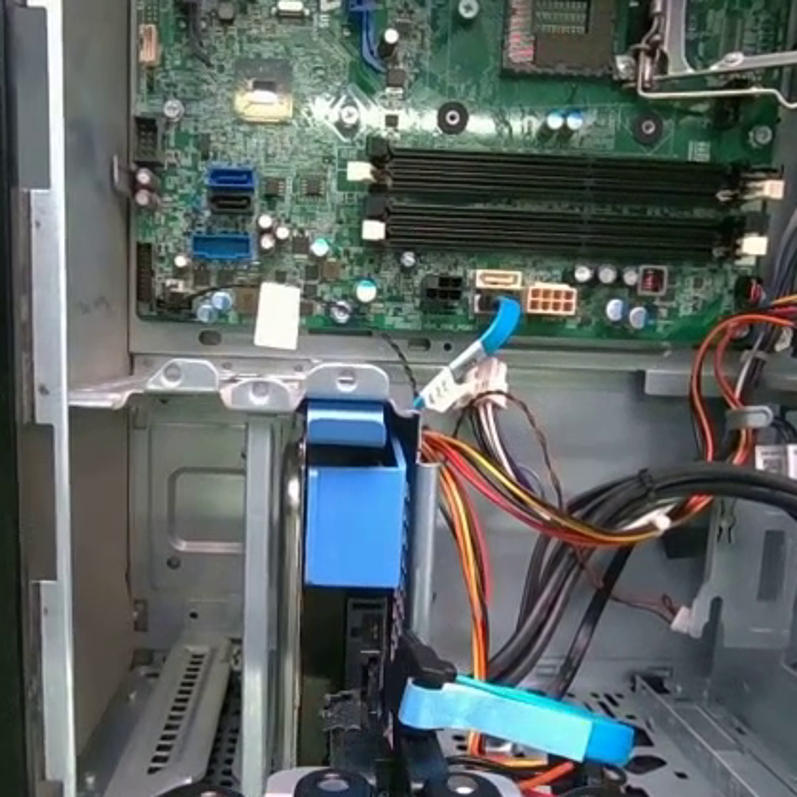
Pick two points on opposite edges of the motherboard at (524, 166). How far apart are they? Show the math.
Real span ≈ 24.4 cm
Edges: (130, 156), (773, 173)
Span in pixels = √((773 − 130)² + (173 − 156)²) = 643 px
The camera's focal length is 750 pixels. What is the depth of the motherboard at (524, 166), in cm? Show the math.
Distance = focal length × real span ÷ span in pixels = 750 × 24.4 ÷ 643 = 28.5 cm
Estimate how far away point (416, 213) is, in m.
0.291
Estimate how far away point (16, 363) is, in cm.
14.4
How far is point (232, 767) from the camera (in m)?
0.231
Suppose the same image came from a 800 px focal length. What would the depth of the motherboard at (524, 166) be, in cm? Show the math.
Distance = focal length × real span ÷ span in pixels = 800 × 24.4 ÷ 643 = 30.4 cm
